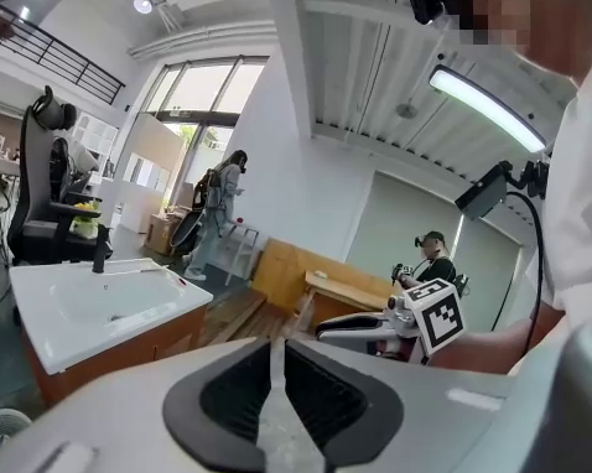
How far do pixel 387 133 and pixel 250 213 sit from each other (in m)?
2.399

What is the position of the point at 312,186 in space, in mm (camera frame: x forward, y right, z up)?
(2855, 262, 776)

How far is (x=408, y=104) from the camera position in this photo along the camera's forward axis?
1.429m

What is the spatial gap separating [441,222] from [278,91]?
3632mm

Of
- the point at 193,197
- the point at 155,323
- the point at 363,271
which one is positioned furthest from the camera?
the point at 363,271

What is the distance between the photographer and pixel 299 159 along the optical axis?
2.882 m

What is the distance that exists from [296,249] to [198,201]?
4.947ft

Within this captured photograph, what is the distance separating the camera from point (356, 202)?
9.220ft

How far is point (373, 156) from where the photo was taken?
2.836 metres

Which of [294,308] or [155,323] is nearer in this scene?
[155,323]

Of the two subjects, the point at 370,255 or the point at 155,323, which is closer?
the point at 155,323

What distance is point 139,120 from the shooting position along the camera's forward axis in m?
2.067

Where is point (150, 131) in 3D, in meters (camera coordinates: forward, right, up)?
(2.244, -2.237, 1.712)

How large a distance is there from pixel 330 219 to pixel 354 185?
673 mm

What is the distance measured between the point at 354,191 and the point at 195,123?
3595 mm

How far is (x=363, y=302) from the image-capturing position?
2018 mm

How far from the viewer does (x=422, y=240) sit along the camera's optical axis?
156.6 centimetres

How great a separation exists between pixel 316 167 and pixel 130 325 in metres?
2.938

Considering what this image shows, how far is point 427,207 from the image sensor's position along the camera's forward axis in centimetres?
279.2

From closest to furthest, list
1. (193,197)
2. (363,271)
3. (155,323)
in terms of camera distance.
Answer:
(155,323) → (193,197) → (363,271)

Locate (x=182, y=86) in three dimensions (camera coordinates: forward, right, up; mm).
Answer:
(3533, -2737, 3897)

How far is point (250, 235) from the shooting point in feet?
8.364

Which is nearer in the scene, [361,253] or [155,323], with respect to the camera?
[155,323]
